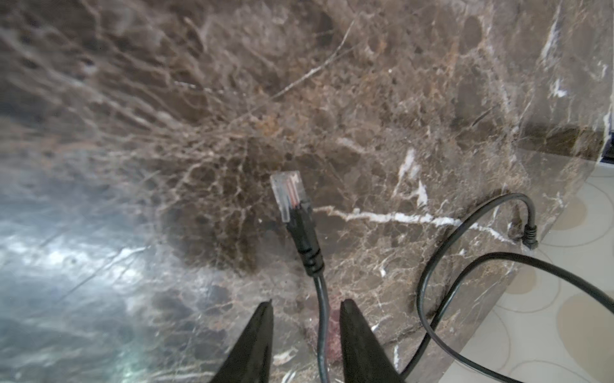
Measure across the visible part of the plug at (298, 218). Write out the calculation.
Real size ≈ 4.6 cm
Endpoints: (284, 172), (316, 276)
Size in the image = √((316 − 284)² + (276 − 172)²) = 109 px
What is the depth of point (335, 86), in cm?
8.8
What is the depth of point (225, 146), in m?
0.079
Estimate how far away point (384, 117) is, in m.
0.104
